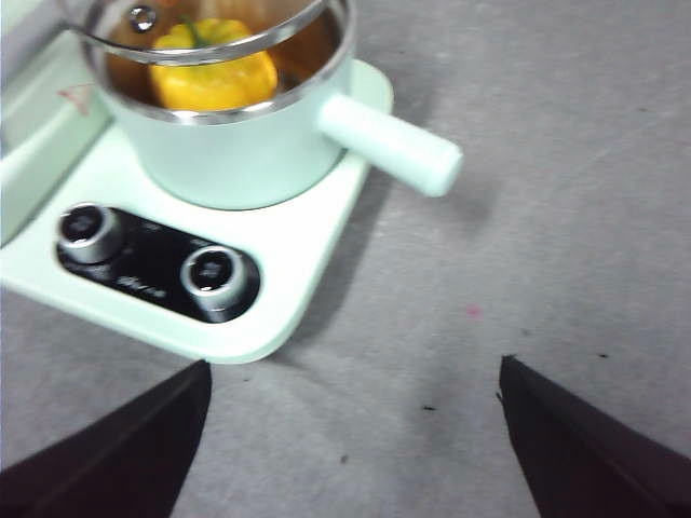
> Viewing this photo on a small screen that starts at the top and scrolls down, which of the knob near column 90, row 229 or the lid comes into view first?
The lid.
> Would the right arm have the shorter reach to the lid, if arms stood at the photo's left and right edges?
No.
> Turn this photo upside down. Is the knob then to the left or right of the gripper?
Right.
